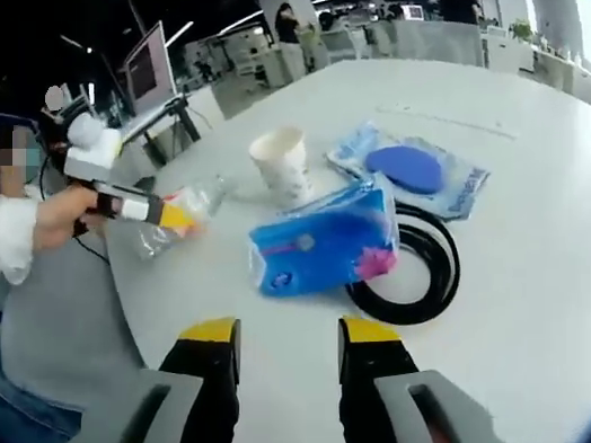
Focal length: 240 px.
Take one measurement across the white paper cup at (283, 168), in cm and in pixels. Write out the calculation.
Physical size ≈ 5.4 cm
Edge pixels: (262, 175), (307, 161)
Apparent size = √((307 − 262)² + (175 − 161)²) = 47 px
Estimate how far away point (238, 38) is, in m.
3.726
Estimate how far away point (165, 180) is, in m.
0.521
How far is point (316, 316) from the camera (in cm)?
19.1
